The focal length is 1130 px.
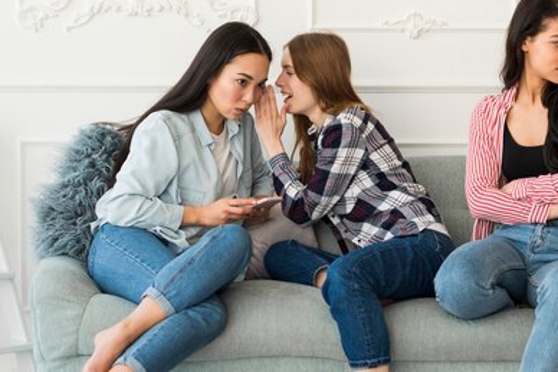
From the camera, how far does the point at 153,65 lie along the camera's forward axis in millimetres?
3813

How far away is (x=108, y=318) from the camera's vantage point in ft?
9.47

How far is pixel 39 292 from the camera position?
2924 mm

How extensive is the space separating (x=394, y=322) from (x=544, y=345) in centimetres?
39

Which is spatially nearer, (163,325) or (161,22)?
(163,325)

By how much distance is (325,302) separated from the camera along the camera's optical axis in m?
2.90

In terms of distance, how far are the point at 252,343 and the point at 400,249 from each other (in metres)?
0.46

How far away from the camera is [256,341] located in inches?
113

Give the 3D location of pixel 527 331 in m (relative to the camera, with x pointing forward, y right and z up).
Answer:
(2.84, 0.63, -0.37)

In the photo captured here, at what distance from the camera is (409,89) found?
376 cm

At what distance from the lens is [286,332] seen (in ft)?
9.41

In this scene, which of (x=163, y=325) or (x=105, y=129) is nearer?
(x=163, y=325)

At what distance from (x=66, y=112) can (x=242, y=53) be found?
36.0 inches

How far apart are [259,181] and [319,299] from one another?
0.60 meters

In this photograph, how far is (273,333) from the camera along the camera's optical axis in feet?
9.42

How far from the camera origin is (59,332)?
2.90m

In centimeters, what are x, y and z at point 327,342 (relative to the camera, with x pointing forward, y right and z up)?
(287, 12, -40)

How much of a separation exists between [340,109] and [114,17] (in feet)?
3.26

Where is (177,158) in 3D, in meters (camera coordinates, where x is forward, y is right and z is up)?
(3.09, -0.27, 0.07)

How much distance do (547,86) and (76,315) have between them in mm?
1425

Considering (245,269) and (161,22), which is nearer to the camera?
(245,269)
